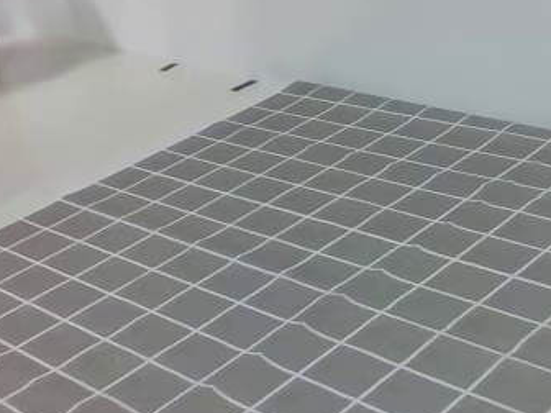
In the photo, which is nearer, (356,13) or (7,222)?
(7,222)

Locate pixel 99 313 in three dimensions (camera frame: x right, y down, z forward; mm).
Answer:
(-119, 73, 679)

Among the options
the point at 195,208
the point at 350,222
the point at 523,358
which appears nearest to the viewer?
the point at 523,358

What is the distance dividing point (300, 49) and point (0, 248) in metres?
0.393

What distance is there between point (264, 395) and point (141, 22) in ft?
2.521

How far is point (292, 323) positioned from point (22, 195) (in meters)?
0.361

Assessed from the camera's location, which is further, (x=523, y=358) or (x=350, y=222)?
(x=350, y=222)

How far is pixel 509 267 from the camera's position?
0.645 meters

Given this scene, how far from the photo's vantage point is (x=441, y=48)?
89.9 centimetres

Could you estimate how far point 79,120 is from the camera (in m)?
1.055

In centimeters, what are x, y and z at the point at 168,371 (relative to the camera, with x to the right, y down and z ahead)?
(-6.5, 9.9, 60.1)

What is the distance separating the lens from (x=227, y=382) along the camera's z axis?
579 mm

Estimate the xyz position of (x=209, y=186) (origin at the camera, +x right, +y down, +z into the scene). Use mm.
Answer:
(-56, -17, 849)

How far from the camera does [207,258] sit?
72.8cm

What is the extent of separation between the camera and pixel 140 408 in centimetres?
56.9

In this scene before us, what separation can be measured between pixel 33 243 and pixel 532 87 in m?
0.427

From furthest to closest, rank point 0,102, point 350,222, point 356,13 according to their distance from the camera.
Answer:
point 0,102
point 356,13
point 350,222

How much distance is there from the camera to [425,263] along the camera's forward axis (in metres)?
0.668

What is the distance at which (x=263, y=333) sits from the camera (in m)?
0.623

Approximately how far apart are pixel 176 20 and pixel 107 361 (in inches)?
25.27

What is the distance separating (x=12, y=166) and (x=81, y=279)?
27.0cm

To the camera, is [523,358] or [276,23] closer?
[523,358]

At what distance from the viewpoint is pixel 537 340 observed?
566mm
